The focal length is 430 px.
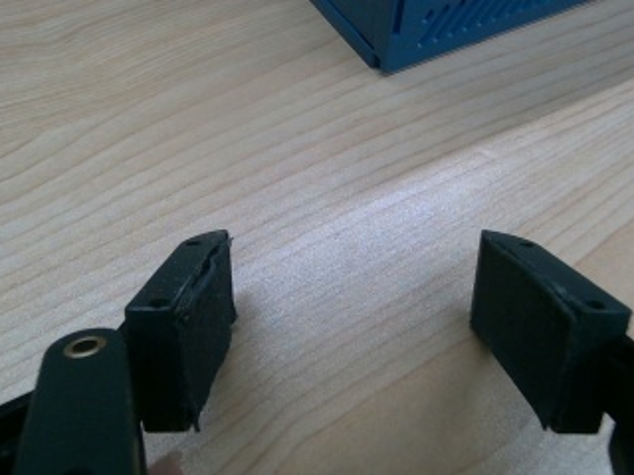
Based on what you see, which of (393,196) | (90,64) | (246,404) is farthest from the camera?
(90,64)

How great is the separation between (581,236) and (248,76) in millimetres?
116

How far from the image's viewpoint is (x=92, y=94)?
14.5 centimetres

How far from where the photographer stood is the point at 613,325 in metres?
0.062

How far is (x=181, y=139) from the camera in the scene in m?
0.135

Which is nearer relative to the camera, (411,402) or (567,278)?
(567,278)

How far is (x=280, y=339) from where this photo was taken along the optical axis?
0.338 ft

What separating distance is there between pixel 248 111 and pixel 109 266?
66 millimetres

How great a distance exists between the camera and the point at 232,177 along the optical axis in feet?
0.418

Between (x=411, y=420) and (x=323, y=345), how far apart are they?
0.025 metres

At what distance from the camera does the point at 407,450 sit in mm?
91

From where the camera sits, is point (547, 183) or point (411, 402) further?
point (547, 183)

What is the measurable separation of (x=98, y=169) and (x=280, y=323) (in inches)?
2.95

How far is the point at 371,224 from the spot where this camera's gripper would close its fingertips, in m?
0.014

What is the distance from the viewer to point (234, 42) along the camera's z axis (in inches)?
6.29

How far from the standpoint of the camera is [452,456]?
91 millimetres

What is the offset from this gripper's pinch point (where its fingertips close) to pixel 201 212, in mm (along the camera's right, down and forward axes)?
(-41, -13, 8)

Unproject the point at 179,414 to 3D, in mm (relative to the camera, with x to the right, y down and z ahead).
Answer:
(-22, 29, 69)

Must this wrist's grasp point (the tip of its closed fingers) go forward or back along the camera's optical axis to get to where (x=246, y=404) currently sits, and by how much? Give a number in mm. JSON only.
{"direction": "back", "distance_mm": 17}

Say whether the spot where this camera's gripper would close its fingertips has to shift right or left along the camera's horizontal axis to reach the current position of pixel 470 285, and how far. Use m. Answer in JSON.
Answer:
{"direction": "right", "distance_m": 0.031}

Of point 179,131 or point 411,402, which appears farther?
point 179,131

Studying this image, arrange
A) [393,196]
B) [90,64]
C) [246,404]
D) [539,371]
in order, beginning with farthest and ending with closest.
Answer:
[90,64], [393,196], [246,404], [539,371]

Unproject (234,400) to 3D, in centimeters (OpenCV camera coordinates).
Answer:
(-1.8, 3.7, 9.6)

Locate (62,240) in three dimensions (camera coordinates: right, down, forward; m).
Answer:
(-0.070, 0.001, 0.116)

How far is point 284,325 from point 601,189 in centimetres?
10.1

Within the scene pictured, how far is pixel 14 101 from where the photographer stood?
0.143 m
